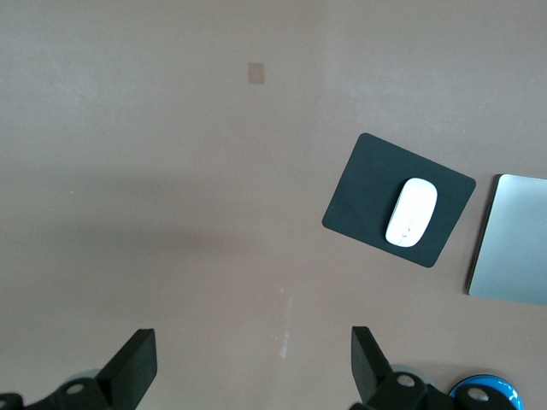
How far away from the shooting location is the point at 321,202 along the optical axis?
53.3cm

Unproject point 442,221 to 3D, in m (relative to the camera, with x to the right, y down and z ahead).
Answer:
(0.272, 0.021, 0.541)

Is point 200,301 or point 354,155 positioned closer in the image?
point 354,155

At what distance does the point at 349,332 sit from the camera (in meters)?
0.583

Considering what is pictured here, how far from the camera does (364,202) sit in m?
0.533

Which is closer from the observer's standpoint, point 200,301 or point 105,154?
point 105,154

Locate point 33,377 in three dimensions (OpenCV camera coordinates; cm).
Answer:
(-44.2, 30.7, 60.0)

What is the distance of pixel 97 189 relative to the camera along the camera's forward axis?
528 mm

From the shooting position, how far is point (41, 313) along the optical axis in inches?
22.56

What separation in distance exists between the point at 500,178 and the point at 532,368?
0.365 metres

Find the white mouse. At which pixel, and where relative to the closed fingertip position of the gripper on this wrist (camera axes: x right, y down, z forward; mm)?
(411,211), offset (221, -58, 349)

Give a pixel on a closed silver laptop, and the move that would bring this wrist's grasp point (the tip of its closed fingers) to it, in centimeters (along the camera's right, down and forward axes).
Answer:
(514,256), offset (40.5, 1.7, 38.0)

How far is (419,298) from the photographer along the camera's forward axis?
0.569 metres

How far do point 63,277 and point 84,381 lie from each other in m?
0.543

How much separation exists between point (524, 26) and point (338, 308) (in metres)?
0.514

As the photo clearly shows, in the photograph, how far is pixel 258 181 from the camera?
52.5 centimetres

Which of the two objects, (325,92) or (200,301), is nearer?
(325,92)

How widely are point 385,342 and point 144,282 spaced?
43.3cm

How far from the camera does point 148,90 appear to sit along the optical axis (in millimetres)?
496
